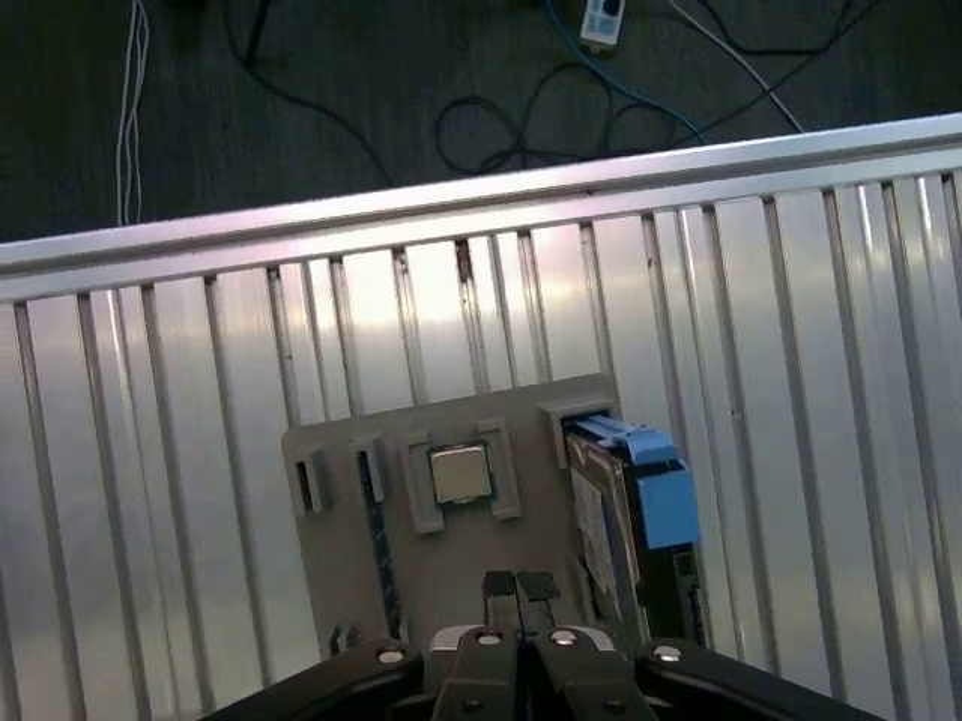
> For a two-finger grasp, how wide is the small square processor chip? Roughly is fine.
3 cm
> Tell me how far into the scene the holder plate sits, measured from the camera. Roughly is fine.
36 cm
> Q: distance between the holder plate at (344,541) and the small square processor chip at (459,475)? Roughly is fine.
8 cm
